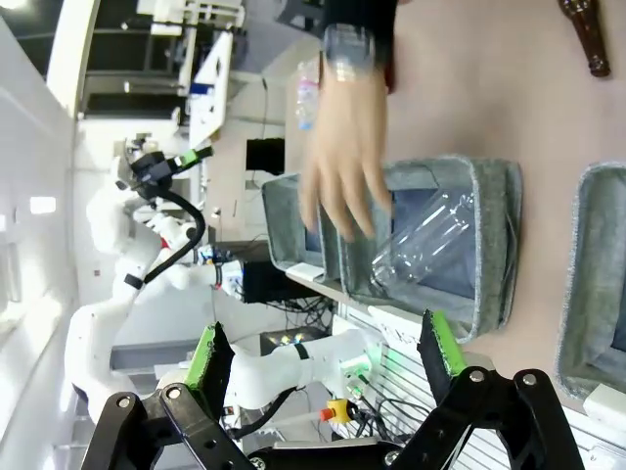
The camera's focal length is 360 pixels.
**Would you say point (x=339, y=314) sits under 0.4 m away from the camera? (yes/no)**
no

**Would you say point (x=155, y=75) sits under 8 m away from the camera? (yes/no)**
yes

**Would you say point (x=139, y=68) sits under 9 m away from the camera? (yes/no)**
yes

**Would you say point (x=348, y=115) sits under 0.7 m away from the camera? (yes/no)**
yes

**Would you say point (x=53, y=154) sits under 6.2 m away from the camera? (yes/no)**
yes

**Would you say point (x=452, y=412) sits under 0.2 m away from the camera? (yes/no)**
yes

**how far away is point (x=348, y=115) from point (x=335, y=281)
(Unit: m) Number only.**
0.46

